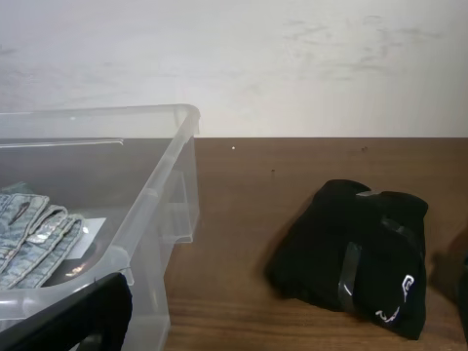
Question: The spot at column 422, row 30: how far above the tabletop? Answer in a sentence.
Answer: Measured up from the tabletop, the spot at column 422, row 30 is at 19.6 cm.

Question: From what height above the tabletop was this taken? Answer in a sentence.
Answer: The camera is 25.0 cm above the tabletop.

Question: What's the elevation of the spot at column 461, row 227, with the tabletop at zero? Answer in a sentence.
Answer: Measured up from the tabletop, the spot at column 461, row 227 is at 0.0 cm.

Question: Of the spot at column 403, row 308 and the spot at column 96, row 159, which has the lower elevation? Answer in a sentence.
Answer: Of the spot at column 403, row 308 and the spot at column 96, row 159, the spot at column 403, row 308 is lower.

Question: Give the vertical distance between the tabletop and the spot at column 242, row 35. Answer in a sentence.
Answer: The spot at column 242, row 35 is 19.1 cm above the tabletop.

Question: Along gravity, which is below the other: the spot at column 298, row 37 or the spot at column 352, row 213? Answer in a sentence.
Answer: Of the spot at column 298, row 37 and the spot at column 352, row 213, the spot at column 352, row 213 is lower.

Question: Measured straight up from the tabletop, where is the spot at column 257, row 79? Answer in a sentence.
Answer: Measured up from the tabletop, the spot at column 257, row 79 is at 11.6 cm.

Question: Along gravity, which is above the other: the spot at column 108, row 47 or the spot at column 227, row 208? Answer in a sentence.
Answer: The one that's higher is the spot at column 108, row 47.

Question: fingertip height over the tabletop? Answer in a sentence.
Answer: The tool tip's height over the tabletop is 17.3 cm.

